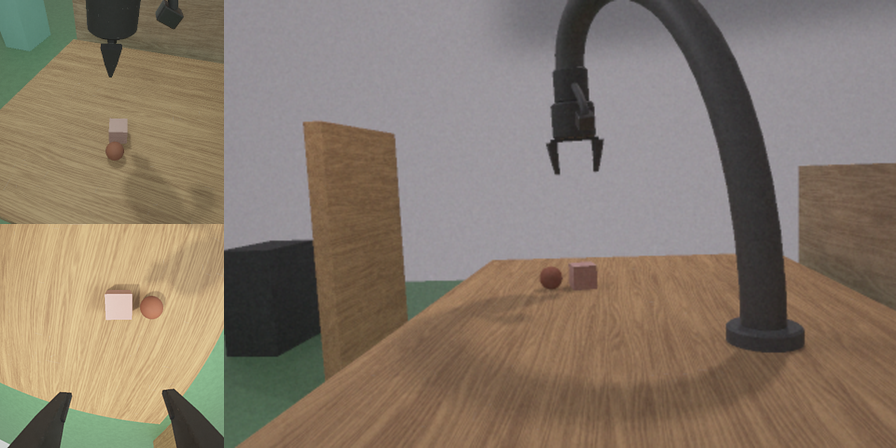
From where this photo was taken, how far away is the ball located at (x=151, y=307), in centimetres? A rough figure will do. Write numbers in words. twenty-five centimetres
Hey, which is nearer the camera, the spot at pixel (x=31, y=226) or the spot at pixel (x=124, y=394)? the spot at pixel (x=31, y=226)
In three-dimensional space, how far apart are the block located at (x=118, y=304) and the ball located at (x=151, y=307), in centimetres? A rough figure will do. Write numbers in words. five centimetres
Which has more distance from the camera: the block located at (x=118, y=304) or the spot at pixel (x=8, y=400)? the spot at pixel (x=8, y=400)
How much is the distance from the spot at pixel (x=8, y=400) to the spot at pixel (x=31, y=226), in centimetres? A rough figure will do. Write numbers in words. two hundred forty-five centimetres
